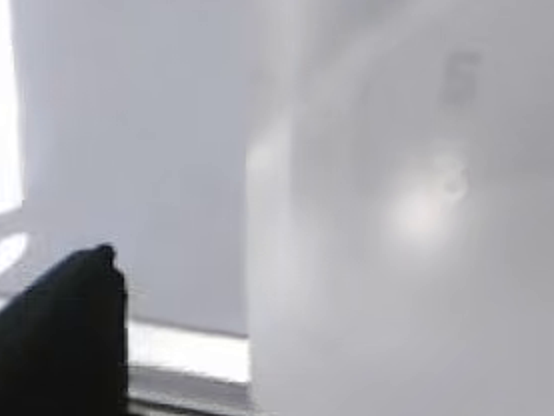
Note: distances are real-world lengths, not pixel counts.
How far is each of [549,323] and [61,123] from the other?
0.338ft

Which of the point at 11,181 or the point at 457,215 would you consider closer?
the point at 457,215

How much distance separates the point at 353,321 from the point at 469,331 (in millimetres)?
19

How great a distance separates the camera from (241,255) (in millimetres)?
196

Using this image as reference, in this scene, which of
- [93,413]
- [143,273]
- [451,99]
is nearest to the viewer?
[93,413]

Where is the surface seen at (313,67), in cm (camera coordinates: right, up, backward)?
(0.5, 2.0, -14.0)

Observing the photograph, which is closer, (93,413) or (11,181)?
(93,413)

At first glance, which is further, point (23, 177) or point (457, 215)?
point (23, 177)

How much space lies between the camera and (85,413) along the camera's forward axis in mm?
110

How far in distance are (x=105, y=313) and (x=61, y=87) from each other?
9.0 cm

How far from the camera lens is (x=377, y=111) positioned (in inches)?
5.46

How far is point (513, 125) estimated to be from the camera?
0.132 metres

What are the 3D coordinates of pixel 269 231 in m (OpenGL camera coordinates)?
(-0.001, -0.004, -0.155)

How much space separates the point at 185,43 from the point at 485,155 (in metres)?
0.069

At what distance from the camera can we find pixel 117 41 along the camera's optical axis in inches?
7.36

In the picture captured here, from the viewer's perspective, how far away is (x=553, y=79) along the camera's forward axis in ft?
0.419

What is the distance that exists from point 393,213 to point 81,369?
54 millimetres

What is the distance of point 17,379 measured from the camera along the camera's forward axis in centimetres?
9.4

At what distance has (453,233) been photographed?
0.143m

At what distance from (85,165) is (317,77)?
0.243ft

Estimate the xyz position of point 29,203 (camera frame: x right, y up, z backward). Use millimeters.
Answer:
(-49, 2, -208)

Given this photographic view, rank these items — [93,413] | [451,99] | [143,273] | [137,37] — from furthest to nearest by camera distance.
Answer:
[143,273] > [137,37] > [451,99] > [93,413]

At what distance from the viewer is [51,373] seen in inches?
3.99
